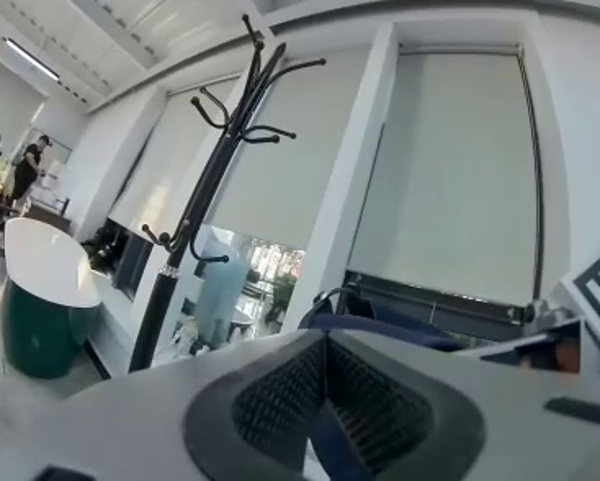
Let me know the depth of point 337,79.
131.2 centimetres from the camera.
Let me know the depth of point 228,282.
167.0 centimetres from the camera.
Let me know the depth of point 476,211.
85.8 centimetres from the camera.
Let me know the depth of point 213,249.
173.7 centimetres from the camera.
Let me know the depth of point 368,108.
97.0 centimetres from the camera.
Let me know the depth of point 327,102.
128.8 centimetres from the camera.
